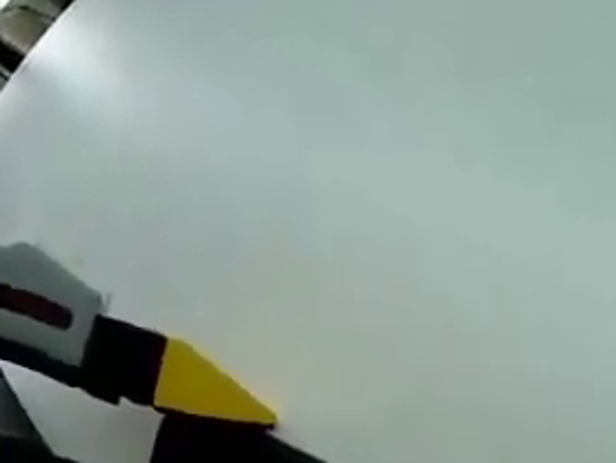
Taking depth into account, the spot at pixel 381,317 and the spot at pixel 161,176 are 156 millimeters apart.
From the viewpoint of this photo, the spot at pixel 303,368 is 164 millimeters away.
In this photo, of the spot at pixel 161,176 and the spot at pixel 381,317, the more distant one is the spot at pixel 161,176.
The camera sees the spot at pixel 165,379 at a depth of 137 millimeters.
